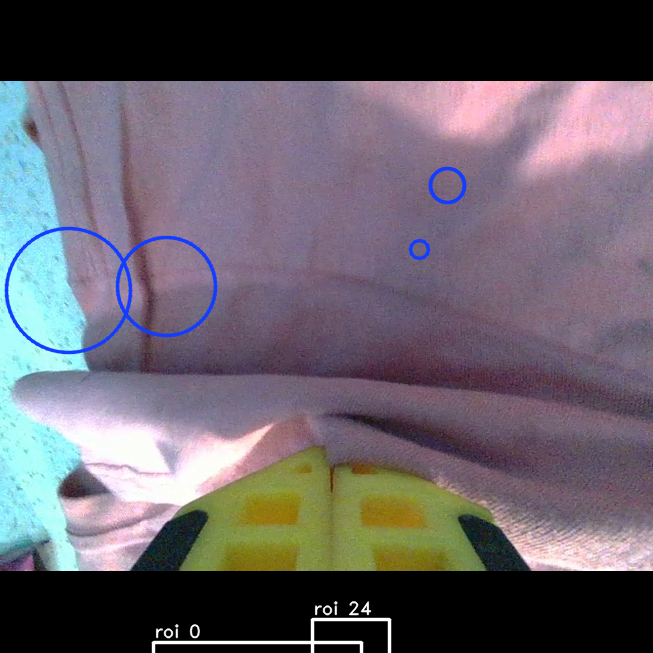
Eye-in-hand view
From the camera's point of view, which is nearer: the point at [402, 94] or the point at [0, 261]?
point at [402, 94]
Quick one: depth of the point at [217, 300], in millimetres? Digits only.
141
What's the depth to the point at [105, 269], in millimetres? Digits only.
154
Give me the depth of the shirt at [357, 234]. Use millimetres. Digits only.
119
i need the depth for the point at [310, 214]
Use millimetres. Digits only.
124
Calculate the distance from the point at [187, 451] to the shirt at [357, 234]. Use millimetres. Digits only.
84
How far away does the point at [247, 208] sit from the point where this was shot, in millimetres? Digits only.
132
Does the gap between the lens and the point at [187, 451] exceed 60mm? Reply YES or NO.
YES
